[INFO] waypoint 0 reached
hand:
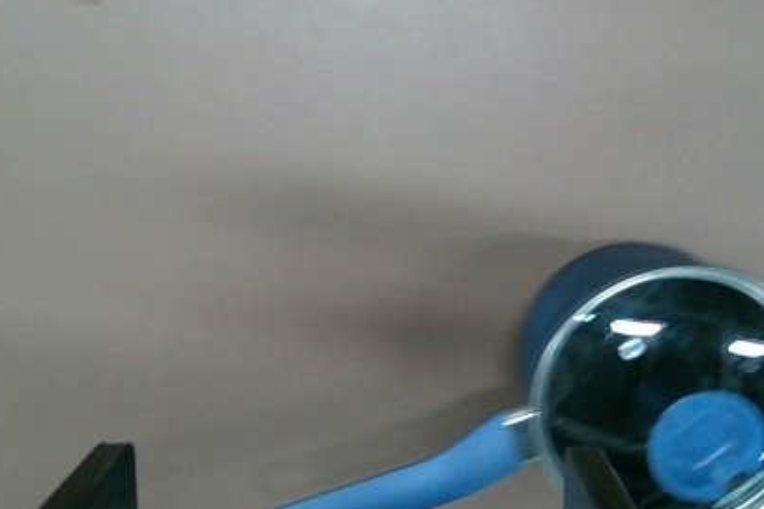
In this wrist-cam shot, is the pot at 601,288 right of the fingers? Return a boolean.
true
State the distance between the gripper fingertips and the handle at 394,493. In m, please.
0.280 m
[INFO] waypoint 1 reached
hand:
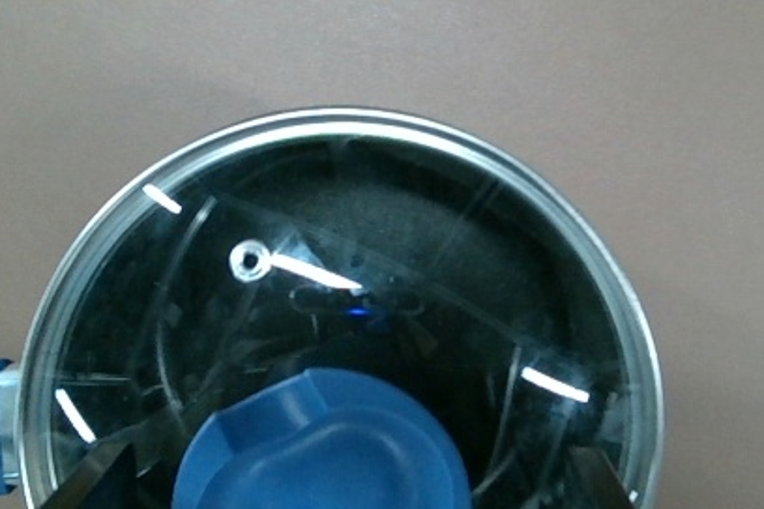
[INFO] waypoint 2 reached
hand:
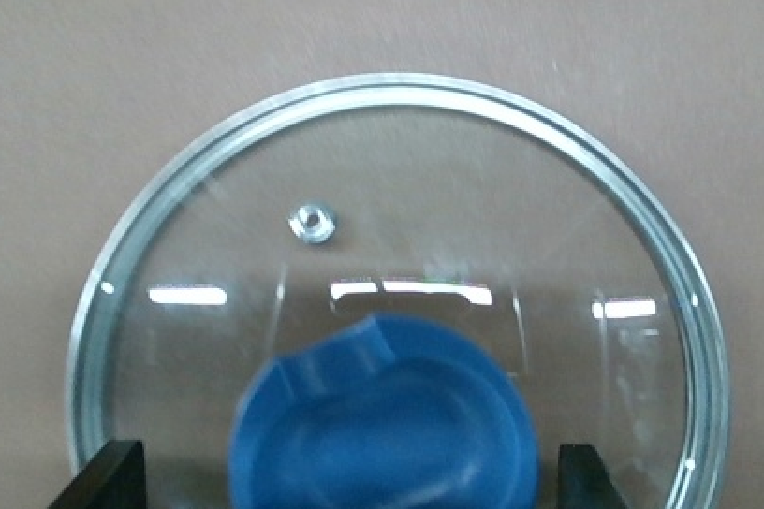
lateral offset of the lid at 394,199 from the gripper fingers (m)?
right: 0.009 m
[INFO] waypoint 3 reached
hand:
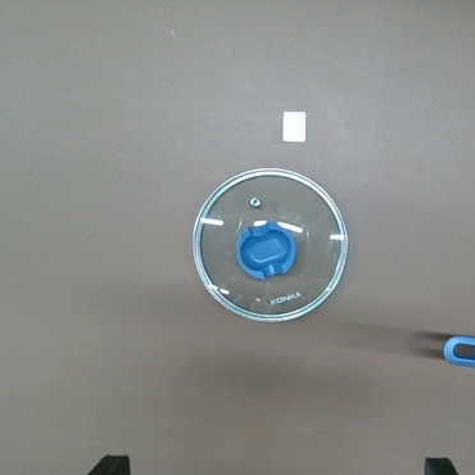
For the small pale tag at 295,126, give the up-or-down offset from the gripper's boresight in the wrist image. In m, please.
up: 0.194 m
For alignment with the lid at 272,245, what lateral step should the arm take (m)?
left: 0.030 m
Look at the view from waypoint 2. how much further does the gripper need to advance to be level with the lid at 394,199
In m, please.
0.035 m
